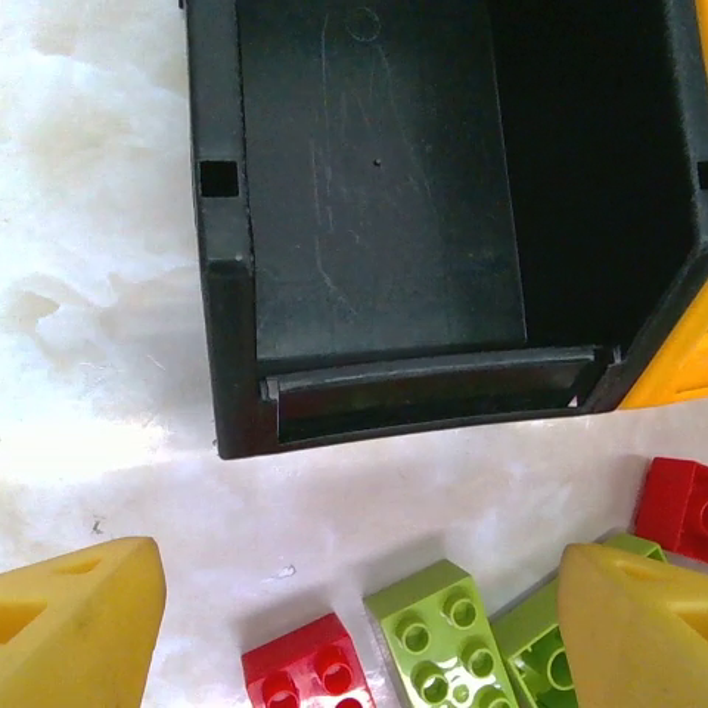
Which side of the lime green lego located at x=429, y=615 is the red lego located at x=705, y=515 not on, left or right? left
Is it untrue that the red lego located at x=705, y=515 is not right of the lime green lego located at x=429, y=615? yes
